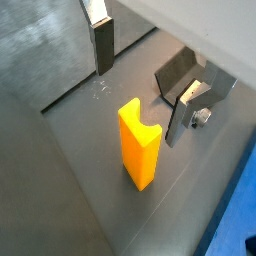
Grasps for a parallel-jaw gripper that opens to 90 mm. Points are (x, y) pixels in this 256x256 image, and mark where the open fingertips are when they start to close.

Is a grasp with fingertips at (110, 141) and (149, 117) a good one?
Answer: Yes

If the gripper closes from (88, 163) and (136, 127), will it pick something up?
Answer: No

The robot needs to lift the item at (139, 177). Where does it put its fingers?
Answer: [[104, 145], [171, 135]]

